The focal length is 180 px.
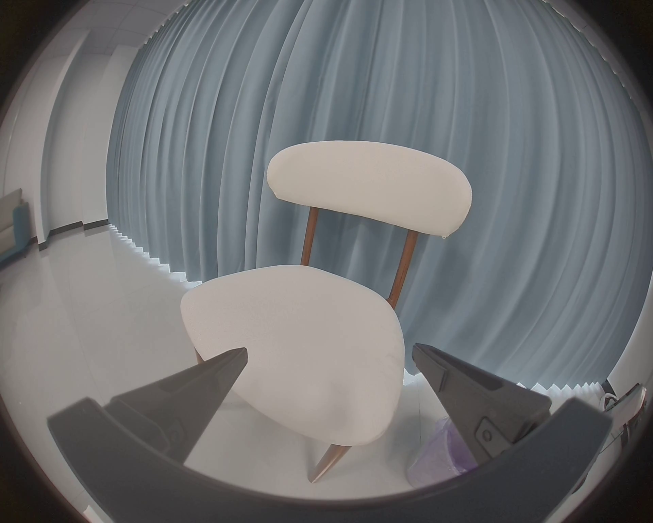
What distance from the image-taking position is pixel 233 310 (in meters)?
0.271

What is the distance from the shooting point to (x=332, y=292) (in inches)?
15.68

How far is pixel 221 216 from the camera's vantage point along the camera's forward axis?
0.655m

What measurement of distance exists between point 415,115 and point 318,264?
0.605 m

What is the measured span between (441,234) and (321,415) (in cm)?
35.6

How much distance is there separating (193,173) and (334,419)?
1.044 meters

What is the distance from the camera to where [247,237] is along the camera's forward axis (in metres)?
0.645

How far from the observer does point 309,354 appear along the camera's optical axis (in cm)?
22.7

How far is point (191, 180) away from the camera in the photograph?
69.5 centimetres

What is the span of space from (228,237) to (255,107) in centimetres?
52.6

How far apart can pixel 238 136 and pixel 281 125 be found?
199mm

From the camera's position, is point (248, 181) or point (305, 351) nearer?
point (305, 351)

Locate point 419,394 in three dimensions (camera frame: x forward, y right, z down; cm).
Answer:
(58.5, 39.3, 55.6)

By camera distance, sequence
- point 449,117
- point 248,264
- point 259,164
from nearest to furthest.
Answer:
point 449,117 → point 259,164 → point 248,264

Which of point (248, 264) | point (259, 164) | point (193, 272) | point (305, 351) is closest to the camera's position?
point (305, 351)

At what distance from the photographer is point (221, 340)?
21.3 cm

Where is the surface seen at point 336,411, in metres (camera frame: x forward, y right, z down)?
(0.160, 0.011, 0.165)

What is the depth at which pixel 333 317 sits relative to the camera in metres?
0.316

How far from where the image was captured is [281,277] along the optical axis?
40.6 cm

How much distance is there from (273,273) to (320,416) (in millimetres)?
319

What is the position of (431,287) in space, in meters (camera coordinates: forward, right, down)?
(0.574, 0.376, 0.089)

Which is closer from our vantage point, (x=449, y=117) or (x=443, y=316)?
(x=449, y=117)

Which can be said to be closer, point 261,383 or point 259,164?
point 261,383
